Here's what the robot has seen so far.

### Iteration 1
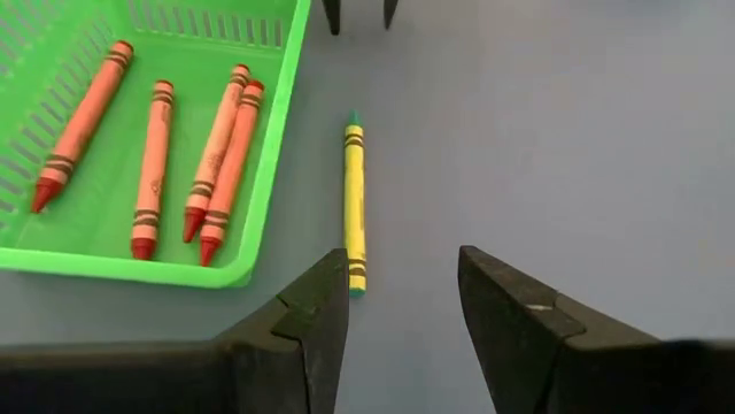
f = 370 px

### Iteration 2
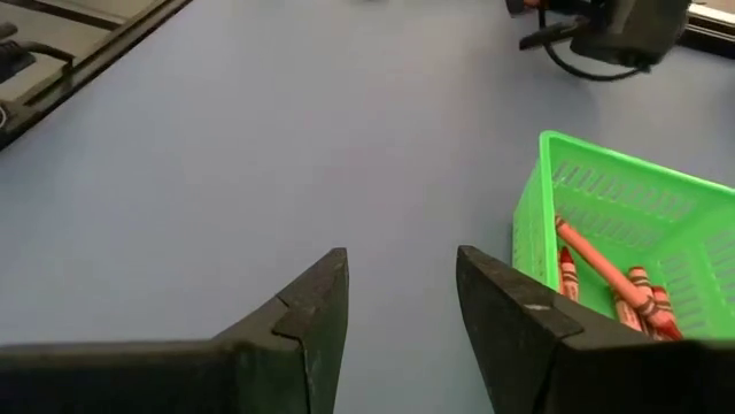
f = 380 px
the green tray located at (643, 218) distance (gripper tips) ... 0.18 m
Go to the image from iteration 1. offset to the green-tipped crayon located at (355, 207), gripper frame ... Left: 0.01 m / up: 0.00 m / forward: 0.04 m
